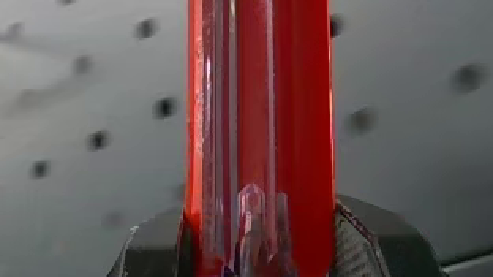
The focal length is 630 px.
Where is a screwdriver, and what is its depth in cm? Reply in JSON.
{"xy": [259, 195], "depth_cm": 9.3}
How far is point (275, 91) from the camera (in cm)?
9.4
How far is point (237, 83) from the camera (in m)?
0.095
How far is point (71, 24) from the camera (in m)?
0.185
